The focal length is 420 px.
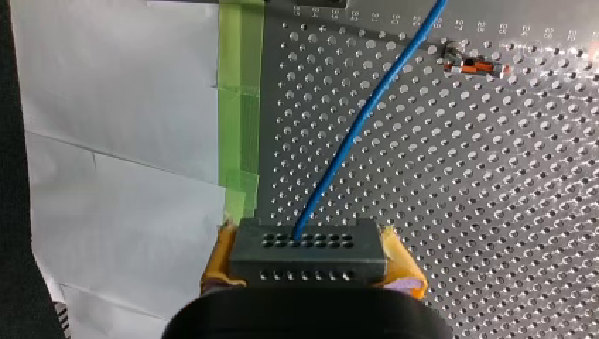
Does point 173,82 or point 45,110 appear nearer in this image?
point 173,82

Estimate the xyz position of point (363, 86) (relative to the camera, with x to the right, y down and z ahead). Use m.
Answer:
(0.066, -0.100, 0.449)

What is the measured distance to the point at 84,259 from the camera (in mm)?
648

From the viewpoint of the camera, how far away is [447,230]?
48.4cm

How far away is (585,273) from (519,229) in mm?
87

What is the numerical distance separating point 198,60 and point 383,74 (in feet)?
0.68

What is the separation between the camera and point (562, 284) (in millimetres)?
473

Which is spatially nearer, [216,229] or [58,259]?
[216,229]

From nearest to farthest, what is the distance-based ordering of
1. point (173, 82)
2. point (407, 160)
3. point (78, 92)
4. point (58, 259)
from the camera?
1. point (407, 160)
2. point (173, 82)
3. point (78, 92)
4. point (58, 259)

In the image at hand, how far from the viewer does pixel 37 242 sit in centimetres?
66.0

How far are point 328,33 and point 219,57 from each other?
124 millimetres

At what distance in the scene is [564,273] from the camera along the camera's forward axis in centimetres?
46.9

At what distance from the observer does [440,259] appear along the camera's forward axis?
19.52 inches

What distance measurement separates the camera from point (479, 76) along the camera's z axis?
41.9cm

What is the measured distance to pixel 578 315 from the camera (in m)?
0.48

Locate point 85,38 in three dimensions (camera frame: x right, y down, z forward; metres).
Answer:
(-0.256, -0.169, 0.506)

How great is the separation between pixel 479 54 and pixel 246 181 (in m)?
0.29
